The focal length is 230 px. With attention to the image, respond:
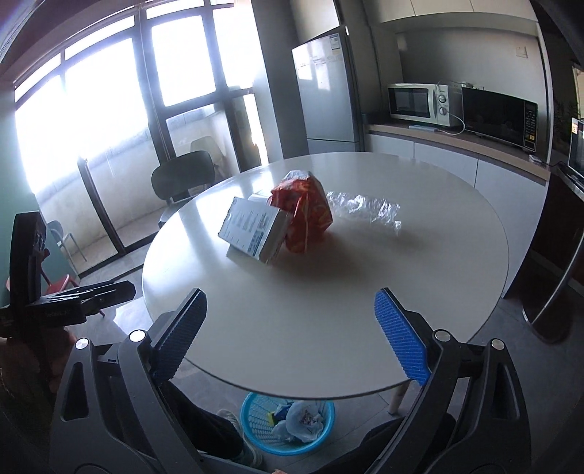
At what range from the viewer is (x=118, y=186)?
2217 millimetres

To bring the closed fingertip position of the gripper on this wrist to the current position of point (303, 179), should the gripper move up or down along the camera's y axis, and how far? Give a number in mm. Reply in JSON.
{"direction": "up", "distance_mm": 113}

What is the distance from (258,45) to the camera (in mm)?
1354

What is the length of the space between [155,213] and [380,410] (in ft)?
10.387

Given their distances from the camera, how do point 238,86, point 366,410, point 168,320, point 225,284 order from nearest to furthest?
point 168,320, point 225,284, point 366,410, point 238,86

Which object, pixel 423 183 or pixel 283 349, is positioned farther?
pixel 423 183

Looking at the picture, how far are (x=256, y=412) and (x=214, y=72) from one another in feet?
7.970

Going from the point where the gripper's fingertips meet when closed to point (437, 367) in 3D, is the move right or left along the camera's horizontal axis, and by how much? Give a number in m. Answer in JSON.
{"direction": "right", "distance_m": 0.049}

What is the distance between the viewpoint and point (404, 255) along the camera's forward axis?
0.914ft

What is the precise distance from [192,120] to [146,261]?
2.162 meters

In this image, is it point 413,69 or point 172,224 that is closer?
point 172,224

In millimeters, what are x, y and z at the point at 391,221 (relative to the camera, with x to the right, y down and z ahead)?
(151, -14, 315)

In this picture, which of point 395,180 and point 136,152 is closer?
point 395,180

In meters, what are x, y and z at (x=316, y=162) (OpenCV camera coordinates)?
(0.084, -0.221, 0.704)

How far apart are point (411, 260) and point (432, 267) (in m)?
0.031

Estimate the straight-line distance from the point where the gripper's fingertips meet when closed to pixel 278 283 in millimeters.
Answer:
158

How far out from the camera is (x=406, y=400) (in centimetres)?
58.4

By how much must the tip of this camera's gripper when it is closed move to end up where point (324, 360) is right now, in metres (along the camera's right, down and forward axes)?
(0.030, 0.084, 0.053)

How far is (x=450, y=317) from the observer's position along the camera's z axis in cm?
18.2

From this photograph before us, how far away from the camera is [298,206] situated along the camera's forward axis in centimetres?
31.8

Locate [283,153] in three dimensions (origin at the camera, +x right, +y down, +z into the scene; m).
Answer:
(-0.058, -0.663, 1.858)

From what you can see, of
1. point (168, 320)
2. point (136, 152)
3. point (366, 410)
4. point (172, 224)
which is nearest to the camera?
point (168, 320)

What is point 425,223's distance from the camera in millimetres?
328

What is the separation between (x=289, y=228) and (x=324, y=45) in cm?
144.4

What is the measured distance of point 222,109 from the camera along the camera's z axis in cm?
189.7

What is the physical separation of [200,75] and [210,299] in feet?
7.126

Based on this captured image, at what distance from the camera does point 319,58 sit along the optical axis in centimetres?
117.5
